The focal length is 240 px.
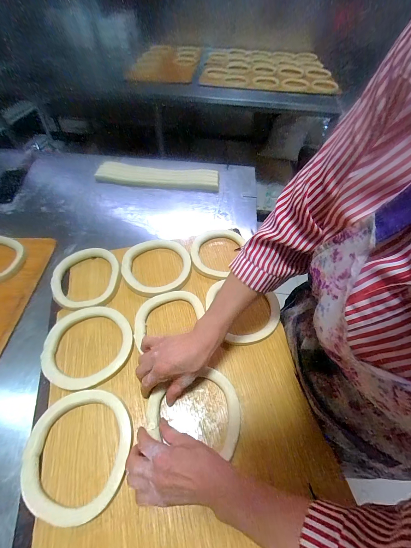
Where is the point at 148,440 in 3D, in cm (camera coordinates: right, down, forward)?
(-8.1, 23.7, 34.2)

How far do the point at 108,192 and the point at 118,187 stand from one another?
3.9 centimetres

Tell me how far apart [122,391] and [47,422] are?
11.6cm

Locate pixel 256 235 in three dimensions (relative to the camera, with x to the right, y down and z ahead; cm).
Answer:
(7.2, -5.5, 34.3)

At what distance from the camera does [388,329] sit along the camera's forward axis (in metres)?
0.19

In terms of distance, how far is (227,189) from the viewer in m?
0.78

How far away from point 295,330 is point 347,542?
0.828 ft

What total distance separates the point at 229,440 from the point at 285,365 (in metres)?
0.16

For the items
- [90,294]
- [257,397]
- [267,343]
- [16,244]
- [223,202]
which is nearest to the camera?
[257,397]

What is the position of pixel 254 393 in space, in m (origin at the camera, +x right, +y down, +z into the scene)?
(0.084, 0.206, 0.413)

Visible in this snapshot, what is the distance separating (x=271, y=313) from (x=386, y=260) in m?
0.30

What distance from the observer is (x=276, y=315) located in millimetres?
481

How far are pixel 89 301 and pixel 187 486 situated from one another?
37.6 centimetres

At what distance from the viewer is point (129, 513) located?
331mm

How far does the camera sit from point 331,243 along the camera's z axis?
9.82 inches

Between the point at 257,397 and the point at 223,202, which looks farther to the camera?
the point at 223,202

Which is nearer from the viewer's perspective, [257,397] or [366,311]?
[366,311]

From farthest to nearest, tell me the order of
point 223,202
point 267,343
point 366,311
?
point 223,202
point 267,343
point 366,311

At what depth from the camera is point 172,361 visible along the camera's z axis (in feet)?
1.18

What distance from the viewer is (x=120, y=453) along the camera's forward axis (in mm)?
353

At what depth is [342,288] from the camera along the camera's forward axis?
218 millimetres

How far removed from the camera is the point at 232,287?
36.5cm

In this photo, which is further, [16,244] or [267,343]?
[16,244]
